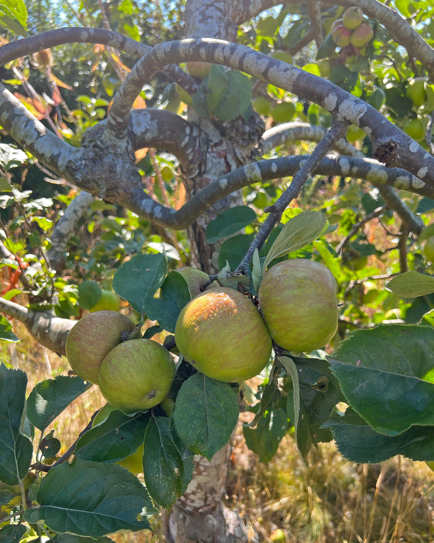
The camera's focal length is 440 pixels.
### Say the depth of the small unripe apple at <223, 335>.
1) 52.1 centimetres 2) 16.6 centimetres 3) 9.4 centimetres 4) 29.5 centimetres
4) 29.5 centimetres

### How far away does the green leaf at <90, 499> sit from the point where this was shot?
1) 32.7 centimetres 2) 54.4 centimetres 3) 90.5 centimetres
1) 32.7 centimetres

### distance camera the cluster of green apples at <205, 337>
1) 16.3 centimetres 2) 29.5 centimetres
2) 29.5 centimetres

### How much extra depth does pixel <419, 168> have over pixel <417, 375>?
1) 11.7 centimetres 2) 18.7 centimetres
1) 11.7 centimetres

